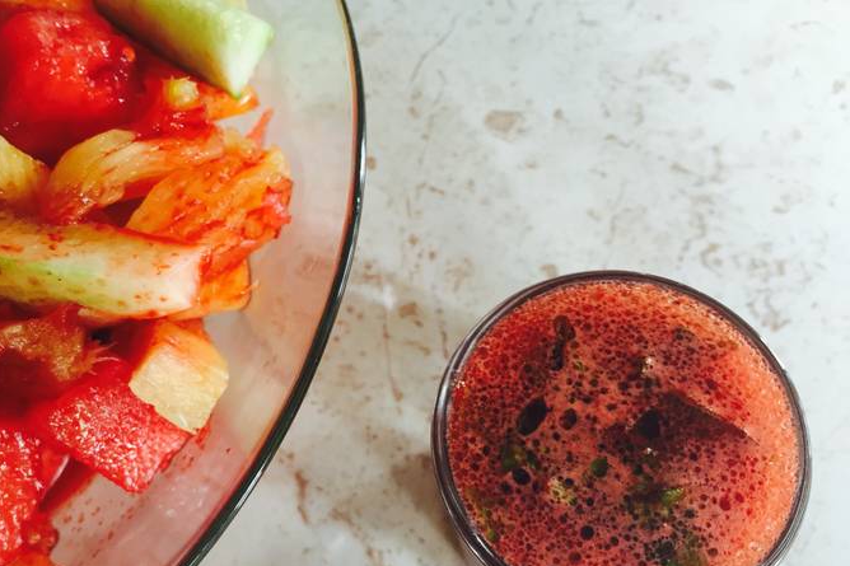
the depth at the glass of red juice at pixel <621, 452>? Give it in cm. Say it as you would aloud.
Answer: twenty-nine centimetres
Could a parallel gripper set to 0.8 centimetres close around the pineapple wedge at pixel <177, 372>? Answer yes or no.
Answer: no
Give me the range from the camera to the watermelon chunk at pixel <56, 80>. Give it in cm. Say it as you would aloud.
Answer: twenty-nine centimetres
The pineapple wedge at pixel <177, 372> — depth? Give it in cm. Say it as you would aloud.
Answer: twenty-eight centimetres
